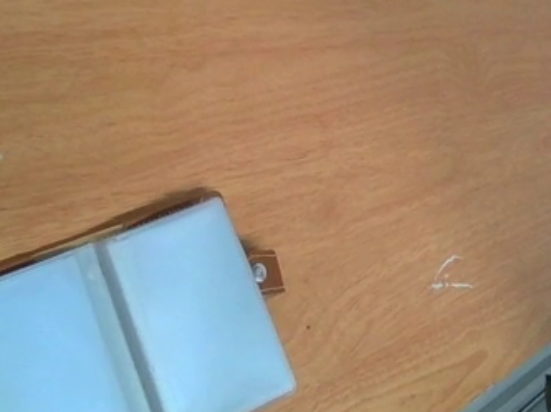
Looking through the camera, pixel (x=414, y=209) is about 439 mm away.
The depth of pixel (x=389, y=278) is 407 mm.
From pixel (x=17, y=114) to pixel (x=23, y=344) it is 96 mm.
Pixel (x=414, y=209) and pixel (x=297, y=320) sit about 132 mm from each other.
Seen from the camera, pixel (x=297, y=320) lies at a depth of 353 mm.
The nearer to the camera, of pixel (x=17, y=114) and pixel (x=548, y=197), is pixel (x=17, y=114).
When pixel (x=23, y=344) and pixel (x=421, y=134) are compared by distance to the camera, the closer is pixel (x=23, y=344).
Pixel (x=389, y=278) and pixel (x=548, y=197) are 229 mm apart.
